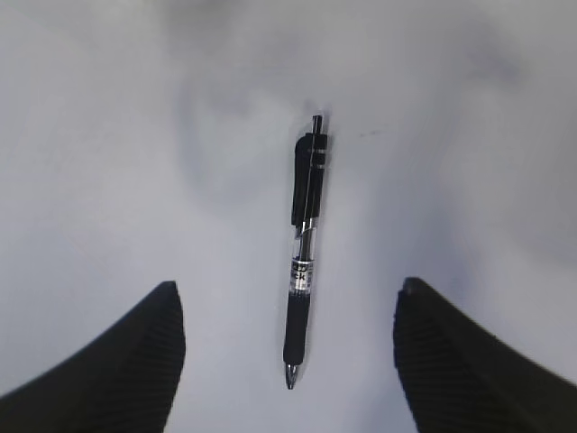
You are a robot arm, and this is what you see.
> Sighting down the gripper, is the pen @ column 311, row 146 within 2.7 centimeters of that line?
yes
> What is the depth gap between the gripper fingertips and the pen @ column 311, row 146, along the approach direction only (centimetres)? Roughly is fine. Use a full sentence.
Along the gripper's pointing direction, the pen @ column 311, row 146 lies ahead of the fingertips by 11 centimeters.
